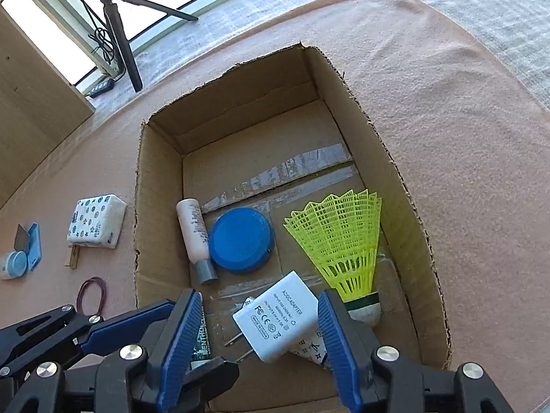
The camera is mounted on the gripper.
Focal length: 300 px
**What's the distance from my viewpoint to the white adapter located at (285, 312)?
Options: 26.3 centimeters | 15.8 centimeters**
15.8 centimeters

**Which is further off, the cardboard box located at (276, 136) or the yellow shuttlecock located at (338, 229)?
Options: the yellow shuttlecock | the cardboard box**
the cardboard box

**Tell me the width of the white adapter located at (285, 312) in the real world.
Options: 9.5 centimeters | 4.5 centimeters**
4.5 centimeters

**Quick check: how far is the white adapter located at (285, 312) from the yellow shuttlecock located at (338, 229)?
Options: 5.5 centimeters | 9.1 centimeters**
5.5 centimeters

